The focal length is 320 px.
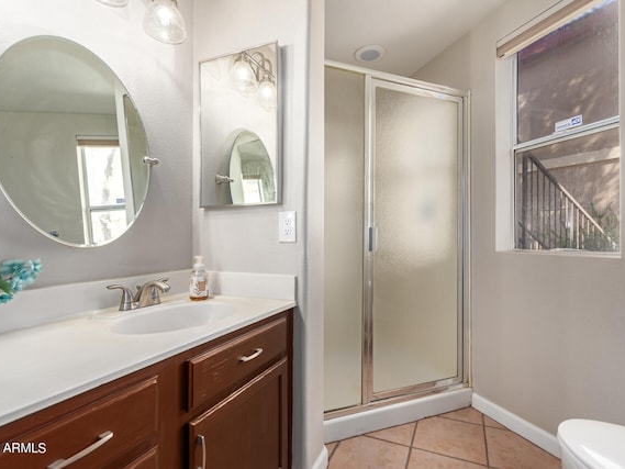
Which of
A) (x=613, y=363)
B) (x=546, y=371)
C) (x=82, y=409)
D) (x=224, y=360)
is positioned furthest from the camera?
(x=546, y=371)

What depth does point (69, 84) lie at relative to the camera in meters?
1.10

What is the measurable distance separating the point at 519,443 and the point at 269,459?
57.0 inches

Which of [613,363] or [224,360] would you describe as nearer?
[224,360]

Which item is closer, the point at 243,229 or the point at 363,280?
the point at 243,229

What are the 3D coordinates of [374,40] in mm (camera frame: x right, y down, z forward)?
(443, -1390, 2246)

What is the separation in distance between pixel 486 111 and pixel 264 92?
1485 millimetres

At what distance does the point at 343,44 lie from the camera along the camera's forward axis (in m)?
2.31

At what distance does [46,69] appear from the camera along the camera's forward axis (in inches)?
41.2

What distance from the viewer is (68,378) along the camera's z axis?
0.60 meters

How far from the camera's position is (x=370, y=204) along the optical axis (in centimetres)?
190

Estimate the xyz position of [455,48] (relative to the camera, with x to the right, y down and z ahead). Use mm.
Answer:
(1043, -1351, 2271)

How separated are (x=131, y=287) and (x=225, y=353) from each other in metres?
0.59

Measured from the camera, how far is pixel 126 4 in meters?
1.16

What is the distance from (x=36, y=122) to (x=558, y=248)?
7.82 feet

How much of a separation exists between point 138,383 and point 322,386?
3.28 feet

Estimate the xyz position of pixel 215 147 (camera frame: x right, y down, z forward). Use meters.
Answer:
(-0.46, -0.41, 1.52)

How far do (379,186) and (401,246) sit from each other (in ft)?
1.35

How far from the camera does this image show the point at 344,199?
1860 mm

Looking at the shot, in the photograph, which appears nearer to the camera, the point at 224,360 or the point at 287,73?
the point at 224,360

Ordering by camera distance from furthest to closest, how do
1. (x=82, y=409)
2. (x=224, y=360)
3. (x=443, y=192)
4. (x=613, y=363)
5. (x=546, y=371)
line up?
(x=443, y=192), (x=546, y=371), (x=613, y=363), (x=224, y=360), (x=82, y=409)

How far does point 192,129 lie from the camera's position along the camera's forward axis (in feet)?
5.18

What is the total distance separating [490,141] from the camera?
78.1 inches
